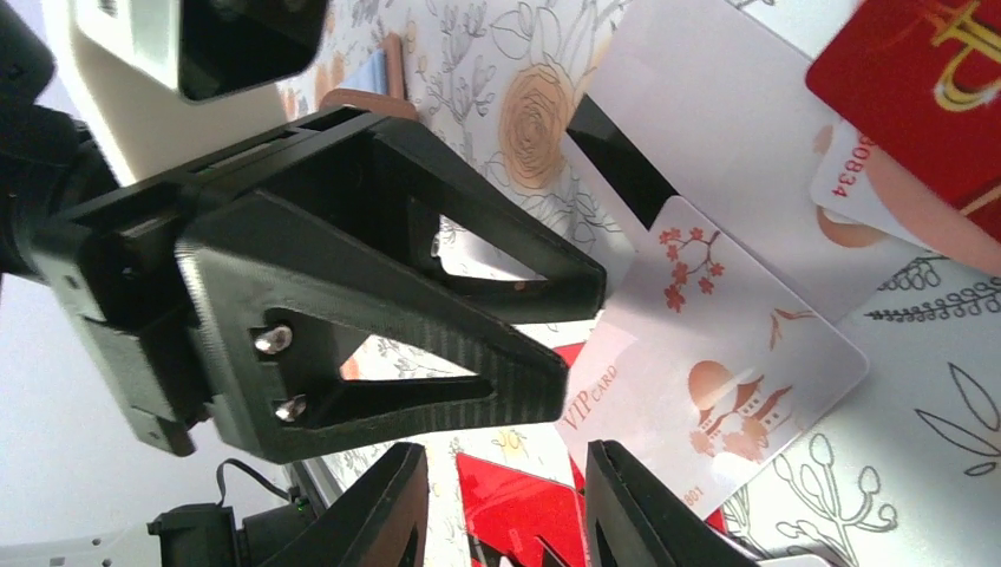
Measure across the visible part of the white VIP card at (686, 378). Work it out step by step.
Physical size ~ 5.3 cm
Edges: (606, 309), (774, 454)
Size in the image = sqrt((774 - 606)**2 + (454 - 309)**2) = 222 px
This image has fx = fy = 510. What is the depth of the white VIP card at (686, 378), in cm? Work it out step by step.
Depth = focal length * physical size / size in the image = 510 * 5.3 / 222 = 12.2 cm
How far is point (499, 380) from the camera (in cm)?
10.7
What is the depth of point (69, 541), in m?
0.360
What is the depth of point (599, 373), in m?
0.145
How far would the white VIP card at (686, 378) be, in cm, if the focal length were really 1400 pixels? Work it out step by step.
Depth = focal length * physical size / size in the image = 1400 * 5.3 / 222 = 33.4 cm
